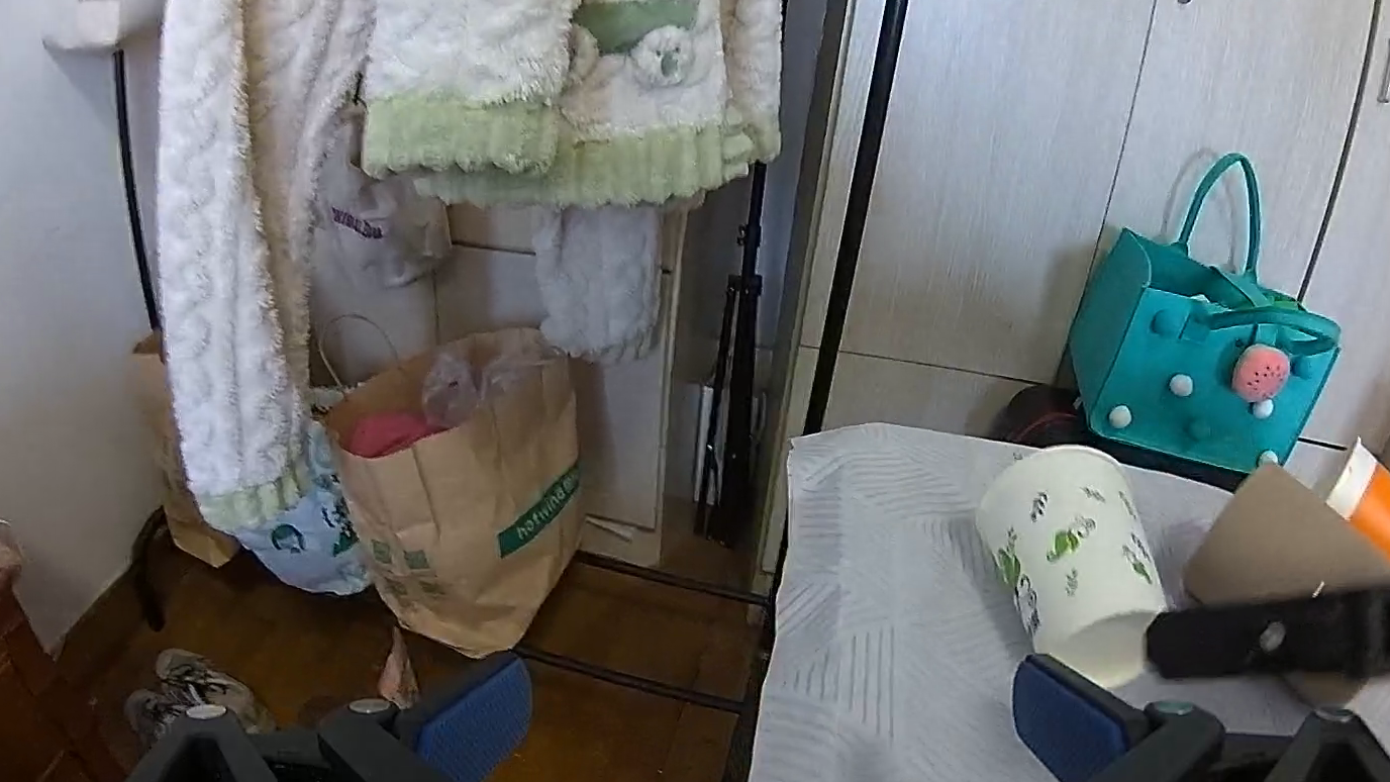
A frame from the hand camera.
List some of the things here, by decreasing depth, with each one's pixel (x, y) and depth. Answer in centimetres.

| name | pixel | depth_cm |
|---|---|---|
| brown paper bag | [188, 529] | 91.6 |
| gray shoe | [190, 676] | 83.8 |
| brown paper bag | [466, 530] | 81.7 |
| gray shoe | [149, 713] | 76.1 |
| teal handbag | [1172, 354] | 71.5 |
| white paper cup | [1061, 526] | 26.9 |

